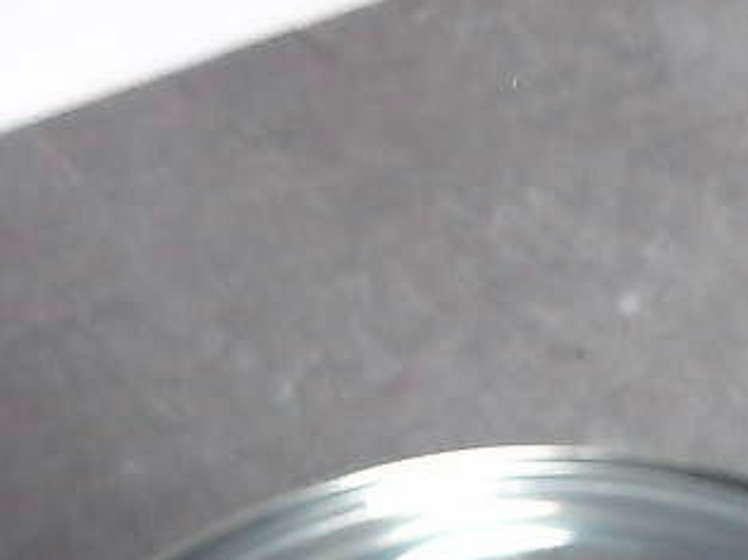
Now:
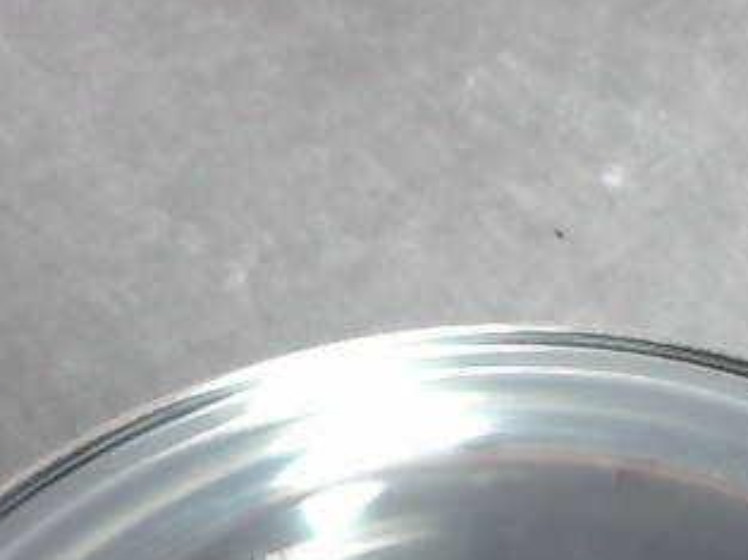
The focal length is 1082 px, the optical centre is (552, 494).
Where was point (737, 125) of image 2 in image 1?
[742, 258]
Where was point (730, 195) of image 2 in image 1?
[736, 321]
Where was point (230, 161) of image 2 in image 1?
[280, 284]
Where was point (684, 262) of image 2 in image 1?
[695, 381]
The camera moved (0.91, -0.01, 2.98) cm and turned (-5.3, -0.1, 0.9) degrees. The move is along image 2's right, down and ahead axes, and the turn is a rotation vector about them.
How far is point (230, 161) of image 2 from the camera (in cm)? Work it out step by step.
Match in image 1: (280, 284)
Lens distortion: small
Without the rotation = (280, 284) rotated by (5.3, 0.1, -0.9) degrees = (272, 182)
Disparity in x = 272 - 230 = 42 px
Pixels from centre = 272 - 552 = -280 px
Depth = (focal length * move right - pixels from centre * move ahead) / disparity = (1082 * 0.91 - (-280) * 2.98) / 42 = (984.62 - (-834.4)) / 42 = 1819.02 / 42 = 43.3 cm
